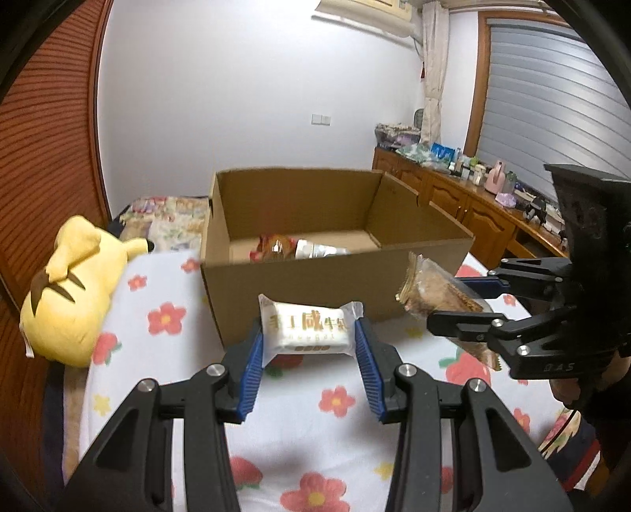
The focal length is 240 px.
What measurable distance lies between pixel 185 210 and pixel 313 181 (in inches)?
37.77

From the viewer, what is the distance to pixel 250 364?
8.6 cm

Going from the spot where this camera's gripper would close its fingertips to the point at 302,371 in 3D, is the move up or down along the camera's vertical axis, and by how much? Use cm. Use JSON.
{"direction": "down", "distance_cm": 7.9}

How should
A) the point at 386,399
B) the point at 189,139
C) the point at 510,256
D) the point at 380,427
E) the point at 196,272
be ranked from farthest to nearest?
the point at 189,139, the point at 510,256, the point at 196,272, the point at 380,427, the point at 386,399

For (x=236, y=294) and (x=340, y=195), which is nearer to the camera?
(x=236, y=294)

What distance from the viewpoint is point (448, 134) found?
5.438ft

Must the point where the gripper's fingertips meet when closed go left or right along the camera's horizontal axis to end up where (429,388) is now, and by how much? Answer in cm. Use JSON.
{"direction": "right", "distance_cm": 3.9}

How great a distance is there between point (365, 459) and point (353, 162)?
91.45 inches

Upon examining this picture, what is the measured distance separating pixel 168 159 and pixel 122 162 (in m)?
0.444

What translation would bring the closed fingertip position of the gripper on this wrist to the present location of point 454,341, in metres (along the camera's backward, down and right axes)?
(-0.004, 0.018, 0.094)

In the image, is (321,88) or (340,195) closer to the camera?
(340,195)

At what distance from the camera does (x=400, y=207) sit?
1.267 ft

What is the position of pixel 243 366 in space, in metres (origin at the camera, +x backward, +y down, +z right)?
(-0.083, 0.040, -0.026)

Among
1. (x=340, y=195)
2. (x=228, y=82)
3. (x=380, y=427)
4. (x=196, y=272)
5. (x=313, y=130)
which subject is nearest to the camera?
(x=380, y=427)

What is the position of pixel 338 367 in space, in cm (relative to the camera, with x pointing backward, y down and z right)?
(-24.0, 11.3, 2.7)

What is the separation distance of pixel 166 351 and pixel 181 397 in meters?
0.205

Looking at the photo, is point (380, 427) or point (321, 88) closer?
point (380, 427)

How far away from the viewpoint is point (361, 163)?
2186 millimetres

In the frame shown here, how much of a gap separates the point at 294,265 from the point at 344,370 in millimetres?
133

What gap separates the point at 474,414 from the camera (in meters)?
0.051

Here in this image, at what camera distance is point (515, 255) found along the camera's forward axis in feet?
3.212

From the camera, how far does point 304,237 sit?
0.435m

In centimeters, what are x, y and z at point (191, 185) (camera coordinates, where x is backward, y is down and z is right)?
(-179.5, -64.4, -103.2)

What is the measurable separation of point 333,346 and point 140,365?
22.7 cm

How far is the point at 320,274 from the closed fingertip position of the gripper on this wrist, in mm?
73

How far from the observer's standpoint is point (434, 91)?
150.6cm

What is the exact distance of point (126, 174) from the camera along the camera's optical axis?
1.495 metres
